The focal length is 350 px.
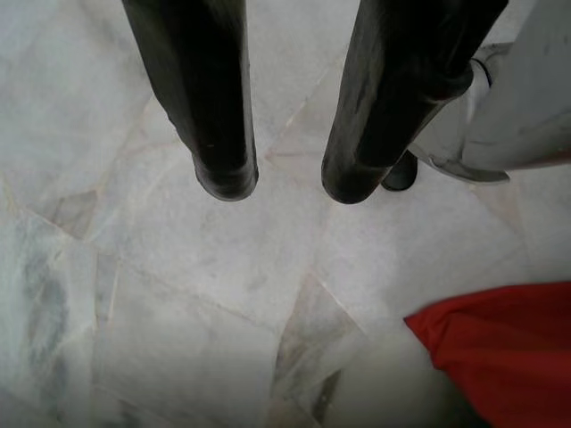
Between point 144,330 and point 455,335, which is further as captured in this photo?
point 144,330

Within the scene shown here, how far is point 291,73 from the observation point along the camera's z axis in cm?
61.0

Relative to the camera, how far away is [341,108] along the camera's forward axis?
0.281 ft

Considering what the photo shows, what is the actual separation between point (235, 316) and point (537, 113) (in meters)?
0.550

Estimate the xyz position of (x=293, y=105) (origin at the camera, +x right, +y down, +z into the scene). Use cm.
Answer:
(0.8, -18.5, 61.1)

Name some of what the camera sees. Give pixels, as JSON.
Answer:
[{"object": "red pillow", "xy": [500, 352]}]

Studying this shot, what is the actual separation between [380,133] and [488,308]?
0.594m

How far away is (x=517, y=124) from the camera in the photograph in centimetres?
19.5

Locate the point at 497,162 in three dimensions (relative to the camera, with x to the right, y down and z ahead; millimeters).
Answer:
(131, -31, 219)

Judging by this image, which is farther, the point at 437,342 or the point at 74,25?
the point at 74,25

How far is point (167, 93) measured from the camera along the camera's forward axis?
0.200 feet

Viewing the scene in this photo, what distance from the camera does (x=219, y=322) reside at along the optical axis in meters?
0.628

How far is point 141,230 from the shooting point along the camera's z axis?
2.109ft

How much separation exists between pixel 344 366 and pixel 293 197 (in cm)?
30.7

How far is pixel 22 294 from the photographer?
66.4cm

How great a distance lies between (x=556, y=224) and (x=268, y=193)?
0.481m

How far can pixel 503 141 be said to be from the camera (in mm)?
207

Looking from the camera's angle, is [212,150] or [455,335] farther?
[455,335]
